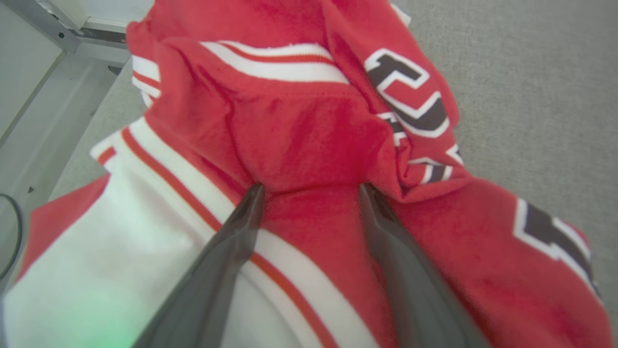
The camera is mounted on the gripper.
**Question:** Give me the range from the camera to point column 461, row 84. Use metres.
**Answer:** about 0.114m

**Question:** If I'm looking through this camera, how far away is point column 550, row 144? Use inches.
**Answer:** about 4.0in

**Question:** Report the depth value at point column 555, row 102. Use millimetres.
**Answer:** about 108mm

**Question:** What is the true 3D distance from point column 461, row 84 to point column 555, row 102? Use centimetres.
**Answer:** about 4.6cm

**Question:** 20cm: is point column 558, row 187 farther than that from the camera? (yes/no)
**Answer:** no

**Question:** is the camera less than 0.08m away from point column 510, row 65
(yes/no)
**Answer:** no

